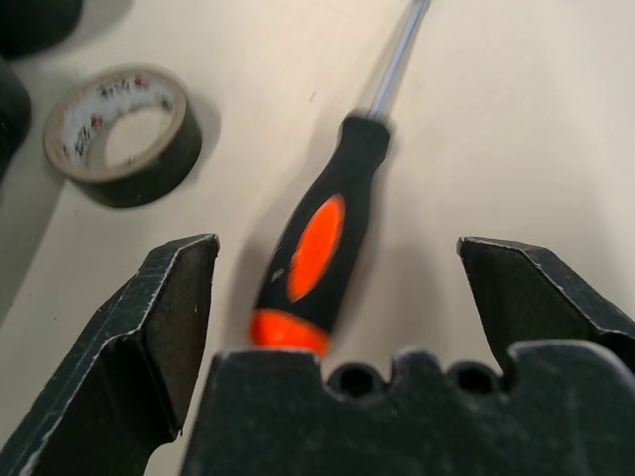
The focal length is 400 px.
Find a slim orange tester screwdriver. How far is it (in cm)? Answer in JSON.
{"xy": [305, 283], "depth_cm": 10.7}
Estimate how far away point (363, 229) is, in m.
0.12
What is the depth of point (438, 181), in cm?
13.8
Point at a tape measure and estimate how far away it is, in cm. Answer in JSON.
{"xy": [122, 91], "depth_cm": 14.5}
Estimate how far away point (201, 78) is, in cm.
16.6
